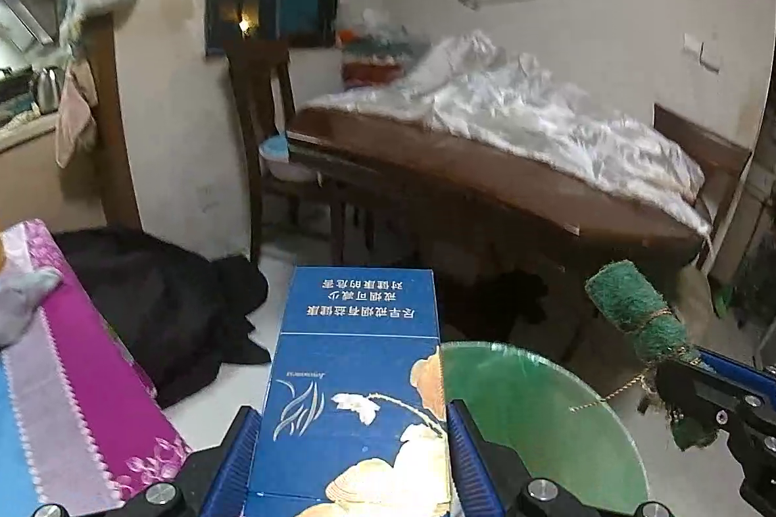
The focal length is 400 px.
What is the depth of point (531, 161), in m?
0.71
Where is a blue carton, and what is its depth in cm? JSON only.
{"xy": [350, 453], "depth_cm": 10.5}
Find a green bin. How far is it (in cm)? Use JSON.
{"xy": [519, 397], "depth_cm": 33.5}
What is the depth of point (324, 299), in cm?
14.4
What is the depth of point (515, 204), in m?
0.54
